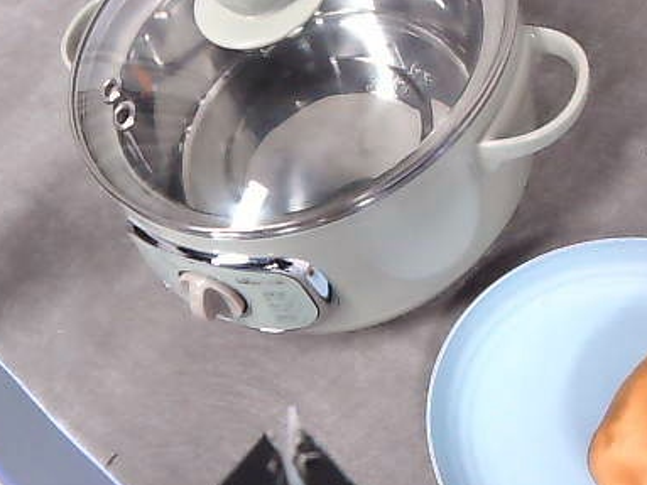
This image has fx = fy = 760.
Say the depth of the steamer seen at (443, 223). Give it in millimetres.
Maybe 385 mm.
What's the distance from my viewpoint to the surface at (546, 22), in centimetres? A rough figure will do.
About 54 cm from the camera.
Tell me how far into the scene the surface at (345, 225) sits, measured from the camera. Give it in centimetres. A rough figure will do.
Around 35 cm.
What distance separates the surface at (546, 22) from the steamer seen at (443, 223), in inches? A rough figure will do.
Roughly 9 in.
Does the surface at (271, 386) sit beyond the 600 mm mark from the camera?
No.
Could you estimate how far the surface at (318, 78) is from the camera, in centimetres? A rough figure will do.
Looks like 52 cm.
